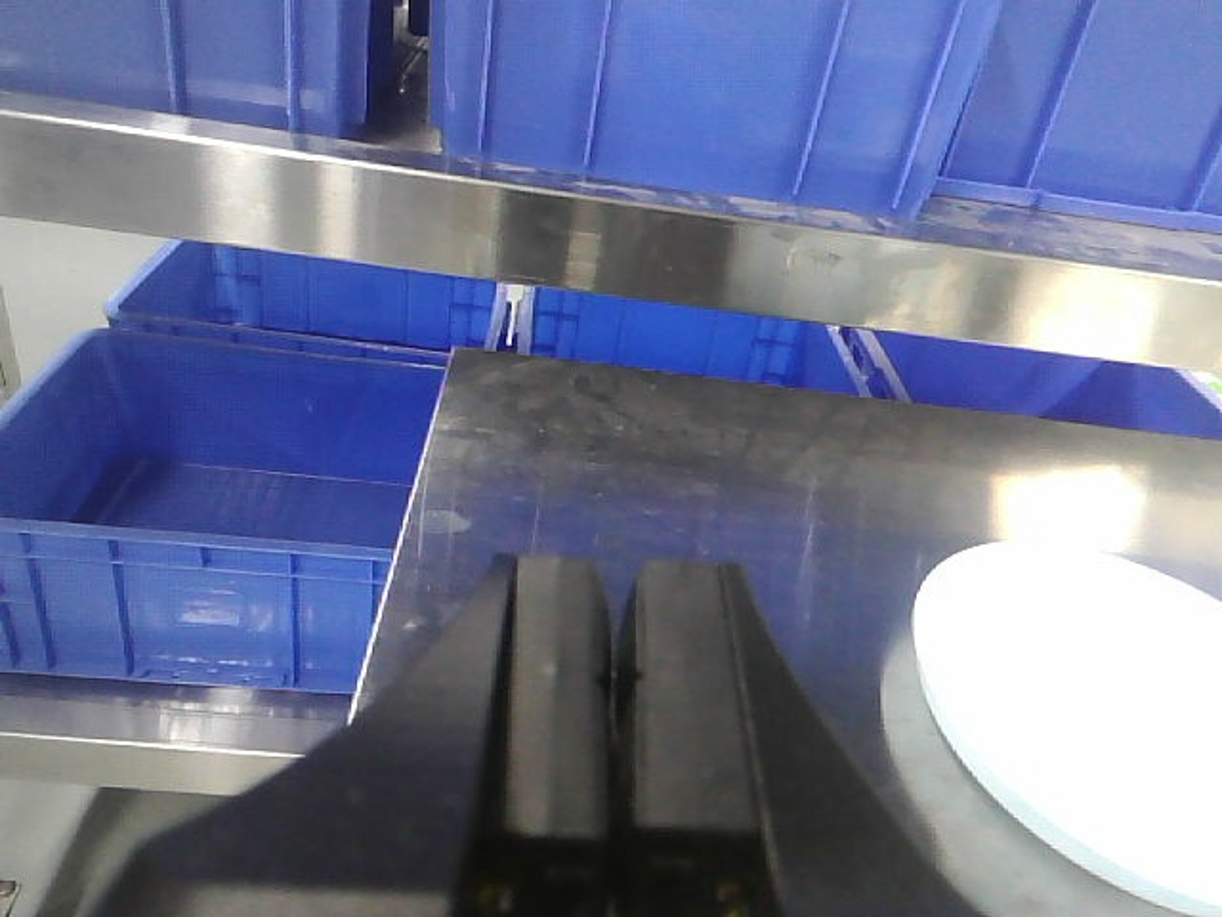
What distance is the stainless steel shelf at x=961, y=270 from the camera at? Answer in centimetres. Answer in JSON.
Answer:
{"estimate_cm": 56}
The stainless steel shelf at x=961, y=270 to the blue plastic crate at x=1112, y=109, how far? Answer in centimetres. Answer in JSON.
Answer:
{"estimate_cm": 22}
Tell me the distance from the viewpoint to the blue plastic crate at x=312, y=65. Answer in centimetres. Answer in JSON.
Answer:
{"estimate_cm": 55}
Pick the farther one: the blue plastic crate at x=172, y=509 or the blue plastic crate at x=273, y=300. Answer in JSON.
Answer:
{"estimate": "blue plastic crate at x=273, y=300"}
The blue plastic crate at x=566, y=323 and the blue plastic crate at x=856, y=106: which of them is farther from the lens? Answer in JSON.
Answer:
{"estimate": "blue plastic crate at x=566, y=323"}
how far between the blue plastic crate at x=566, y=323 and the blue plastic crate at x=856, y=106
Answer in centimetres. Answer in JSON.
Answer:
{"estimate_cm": 62}
